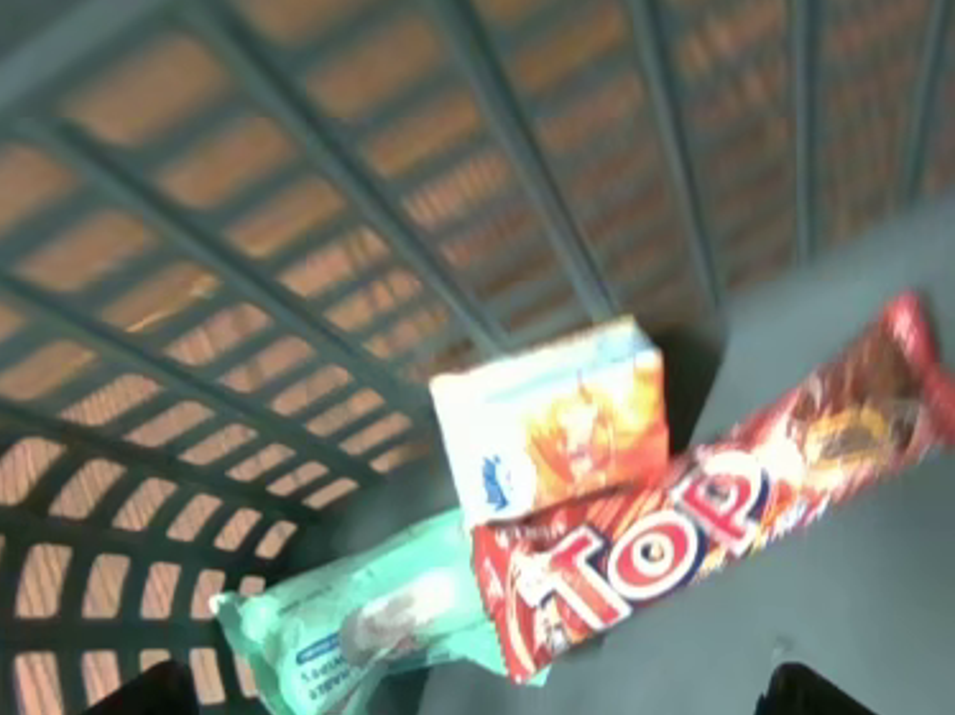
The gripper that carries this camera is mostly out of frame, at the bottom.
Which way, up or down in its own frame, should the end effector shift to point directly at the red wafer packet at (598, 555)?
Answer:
down
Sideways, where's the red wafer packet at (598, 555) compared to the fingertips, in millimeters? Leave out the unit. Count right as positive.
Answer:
40
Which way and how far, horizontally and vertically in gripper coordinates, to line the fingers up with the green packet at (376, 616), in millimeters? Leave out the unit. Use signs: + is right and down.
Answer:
-34, 117
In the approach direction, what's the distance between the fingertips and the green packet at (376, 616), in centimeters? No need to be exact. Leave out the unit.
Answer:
16
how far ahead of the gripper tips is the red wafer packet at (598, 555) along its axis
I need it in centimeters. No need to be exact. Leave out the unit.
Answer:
15
